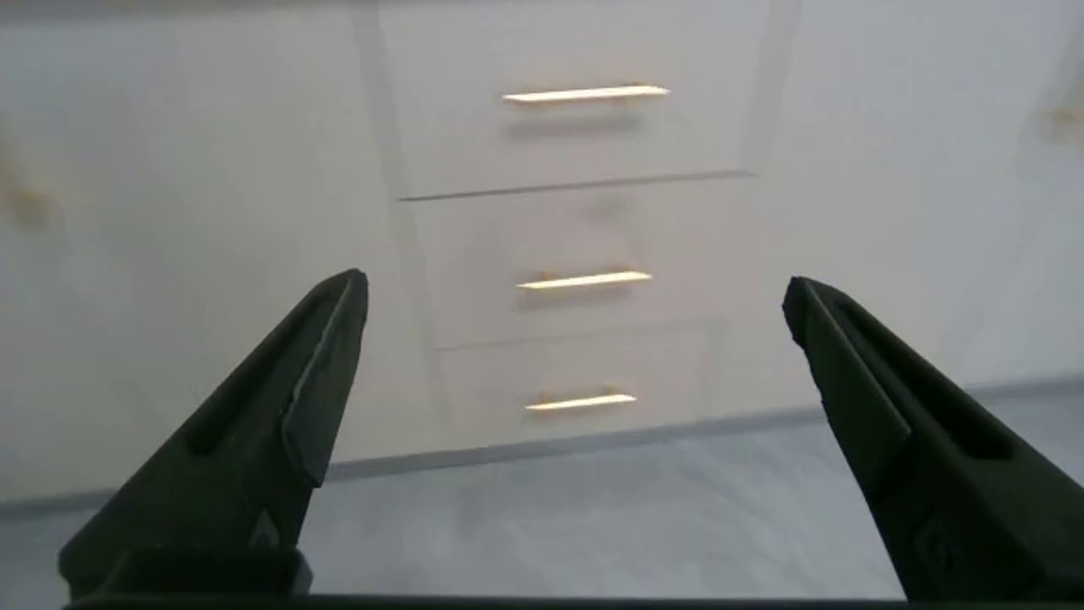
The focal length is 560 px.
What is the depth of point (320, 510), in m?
0.892
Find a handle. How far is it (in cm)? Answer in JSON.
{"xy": [627, 92], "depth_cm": 53.3}
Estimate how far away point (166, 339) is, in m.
0.671
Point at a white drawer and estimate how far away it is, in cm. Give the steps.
Pixel: (674, 231)
Edges: (428, 275), (765, 241)
Apparent size = sqrt((765 - 428)**2 + (275 - 241)**2) = 339 px
Physical size ~ 41.5 cm
Distance = focal length * physical size / apparent size = 560 * 41.5 / 339 = 68.6 cm
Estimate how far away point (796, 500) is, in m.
0.873
